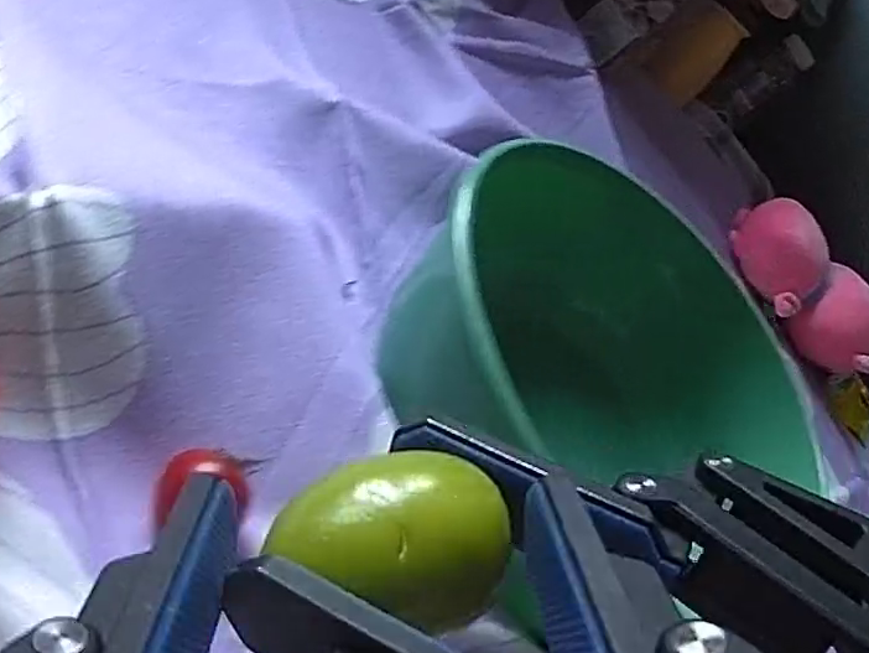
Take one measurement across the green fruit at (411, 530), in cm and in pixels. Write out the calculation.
Physical span ≈ 3.7 cm
Opposite edges: (312, 484), (504, 573)
Span in pixels = √((504 - 312)² + (573 - 484)²) = 212 px
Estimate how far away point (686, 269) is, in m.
0.346
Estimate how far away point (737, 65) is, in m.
0.740
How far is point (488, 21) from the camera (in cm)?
49.2
